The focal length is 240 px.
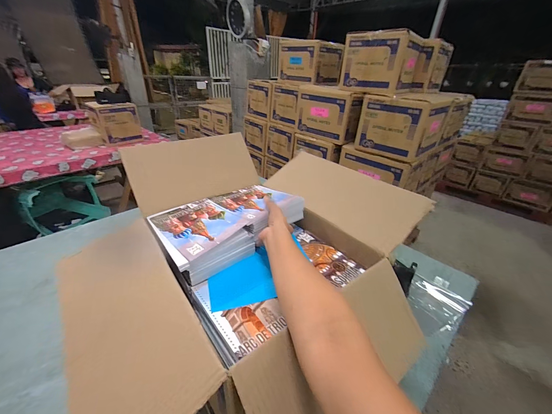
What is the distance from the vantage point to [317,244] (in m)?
0.568

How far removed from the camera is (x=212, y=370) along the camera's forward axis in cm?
28.0

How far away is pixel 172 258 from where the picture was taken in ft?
1.444

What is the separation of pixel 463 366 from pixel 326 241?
1695 mm

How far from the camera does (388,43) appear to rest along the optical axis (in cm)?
142.7

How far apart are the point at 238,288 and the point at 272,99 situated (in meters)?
2.001

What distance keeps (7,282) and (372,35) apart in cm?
207.4

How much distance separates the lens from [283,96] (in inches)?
79.70

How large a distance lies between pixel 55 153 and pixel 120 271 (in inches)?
84.80

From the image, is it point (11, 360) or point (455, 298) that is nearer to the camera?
point (11, 360)

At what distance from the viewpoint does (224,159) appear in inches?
26.76

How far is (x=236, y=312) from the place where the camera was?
0.411m

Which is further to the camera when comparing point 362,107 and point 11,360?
point 362,107

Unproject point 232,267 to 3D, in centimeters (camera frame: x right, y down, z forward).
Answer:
(-9.1, 12.7, 50.9)

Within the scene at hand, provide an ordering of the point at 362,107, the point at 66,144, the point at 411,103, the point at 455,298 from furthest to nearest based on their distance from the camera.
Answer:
the point at 66,144 > the point at 362,107 > the point at 411,103 > the point at 455,298

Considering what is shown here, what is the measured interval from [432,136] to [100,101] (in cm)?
244.3

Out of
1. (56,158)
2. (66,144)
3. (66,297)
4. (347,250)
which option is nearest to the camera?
(66,297)

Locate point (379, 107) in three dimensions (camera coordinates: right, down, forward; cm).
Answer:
(58.1, -56.0, 136.8)

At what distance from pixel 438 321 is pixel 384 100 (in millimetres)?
1143

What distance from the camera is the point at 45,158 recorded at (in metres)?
1.809

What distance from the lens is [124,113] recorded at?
2.081 m

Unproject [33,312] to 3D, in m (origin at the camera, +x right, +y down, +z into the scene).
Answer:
(-0.695, 0.303, 0.693)
